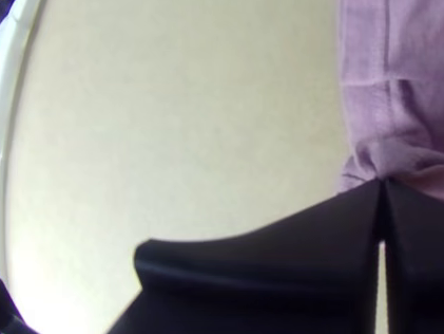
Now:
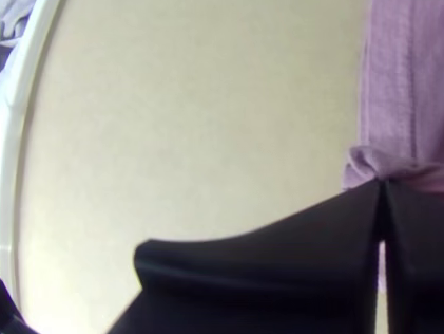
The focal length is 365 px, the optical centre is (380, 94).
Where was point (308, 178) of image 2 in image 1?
[293, 50]
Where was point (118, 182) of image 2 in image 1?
[113, 74]
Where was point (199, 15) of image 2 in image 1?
out of view
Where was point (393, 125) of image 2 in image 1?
[373, 1]
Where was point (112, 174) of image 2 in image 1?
[108, 68]
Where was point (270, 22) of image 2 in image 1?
out of view
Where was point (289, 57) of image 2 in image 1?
out of view
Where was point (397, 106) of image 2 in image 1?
out of view
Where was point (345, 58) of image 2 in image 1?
out of view
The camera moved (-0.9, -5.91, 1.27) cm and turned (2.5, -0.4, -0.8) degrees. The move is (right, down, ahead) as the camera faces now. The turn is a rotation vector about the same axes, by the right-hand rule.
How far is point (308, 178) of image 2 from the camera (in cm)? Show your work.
Same point in image 1: (293, 50)
Lens distortion: small
Corrected for the turn = (293, 50) rotated by (-2.5, 0.4, 0.8) degrees = (297, 65)
Shift in y = 65 − 178 = -113 px
Pixels from centre = 65 − 94 = -29 px
Depth = (focal length × move down − pixels from centre × move ahead) / shift = (365 × (-5.91) − (-29) × 1.27) / (-113) = (-2157.15 − (-36.83)) / (-113) = -2120.32 / (-113) = 18.8 cm
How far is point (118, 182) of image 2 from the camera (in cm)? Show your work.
Same point in image 1: (113, 74)
Lens distortion: too large to triangulate
Depth by eye ≈ 17.2 cm
